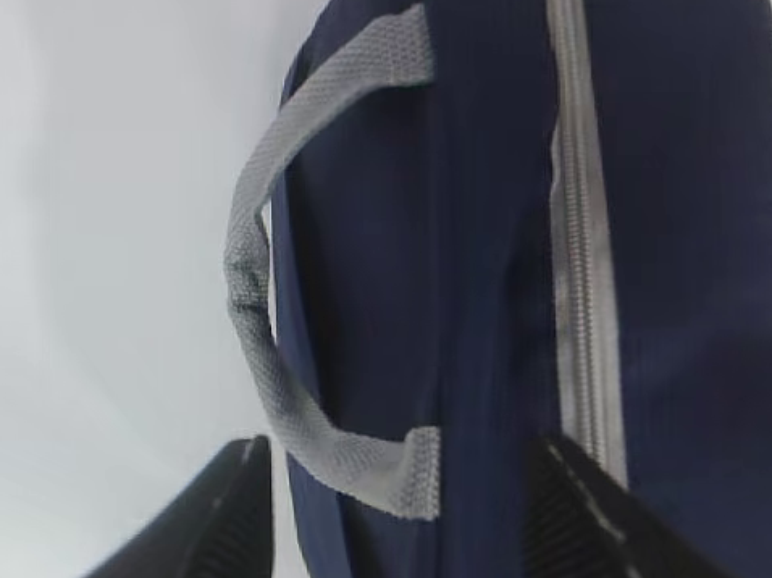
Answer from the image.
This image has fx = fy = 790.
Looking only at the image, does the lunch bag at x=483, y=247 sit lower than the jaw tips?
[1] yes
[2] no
2
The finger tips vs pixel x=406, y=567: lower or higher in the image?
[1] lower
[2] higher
2
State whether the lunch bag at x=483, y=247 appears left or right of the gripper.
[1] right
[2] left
1
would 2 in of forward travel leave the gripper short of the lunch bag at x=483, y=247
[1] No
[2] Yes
1
